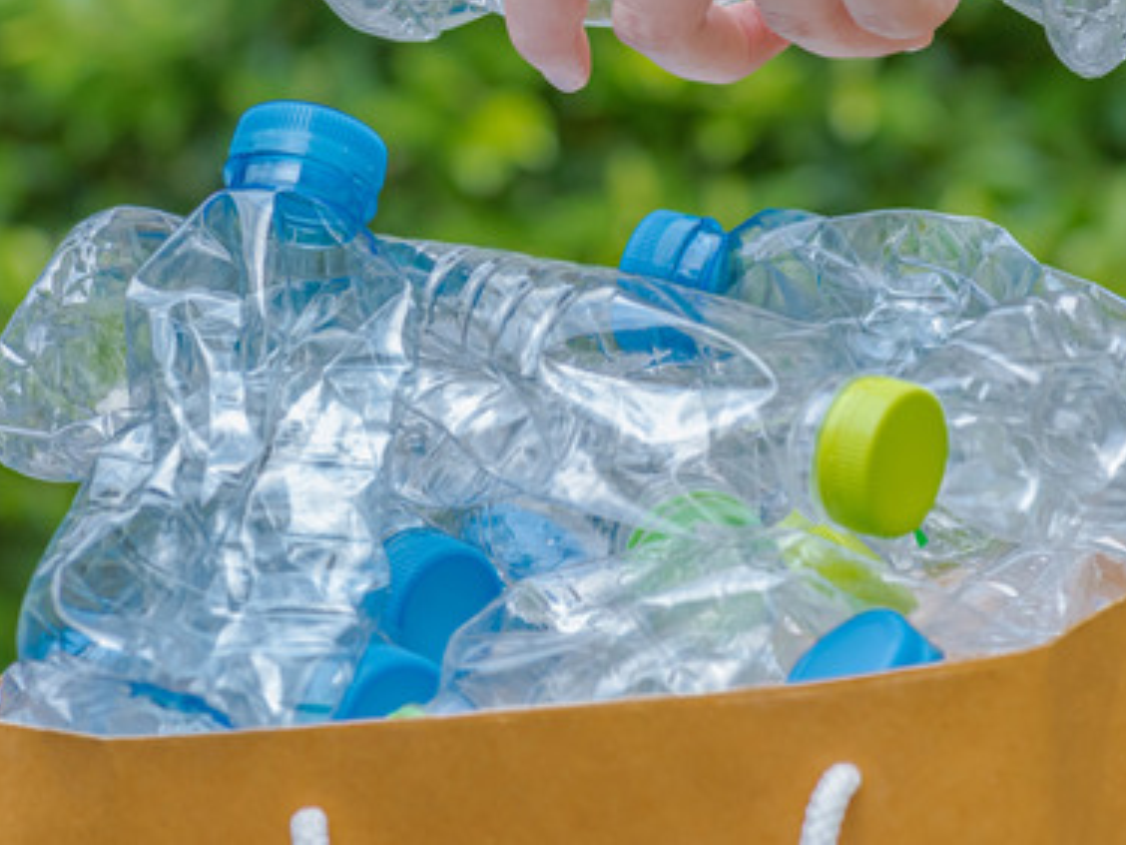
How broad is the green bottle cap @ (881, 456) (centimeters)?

Somewhere near 2.9 cm.

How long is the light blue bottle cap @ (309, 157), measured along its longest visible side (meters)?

It comes to about 0.033 m.

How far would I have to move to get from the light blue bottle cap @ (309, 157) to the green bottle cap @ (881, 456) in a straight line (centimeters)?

About 14.4 cm.

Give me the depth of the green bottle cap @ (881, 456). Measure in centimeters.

Maybe 58.8 cm.

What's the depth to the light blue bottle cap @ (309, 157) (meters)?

0.662 m, roughly.

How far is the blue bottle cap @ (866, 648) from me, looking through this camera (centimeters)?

The depth is 58.7 cm.

